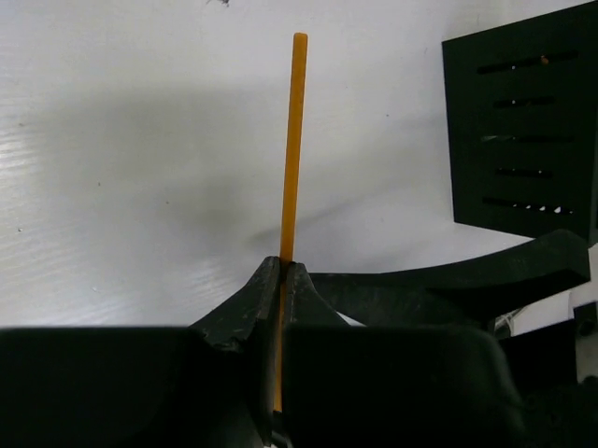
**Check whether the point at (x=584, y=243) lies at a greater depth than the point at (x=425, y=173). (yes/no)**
No

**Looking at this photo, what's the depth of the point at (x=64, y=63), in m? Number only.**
0.193

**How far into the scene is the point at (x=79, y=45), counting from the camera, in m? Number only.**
0.195

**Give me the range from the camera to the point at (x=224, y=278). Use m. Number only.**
0.267

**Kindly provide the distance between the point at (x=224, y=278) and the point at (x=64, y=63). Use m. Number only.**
0.161

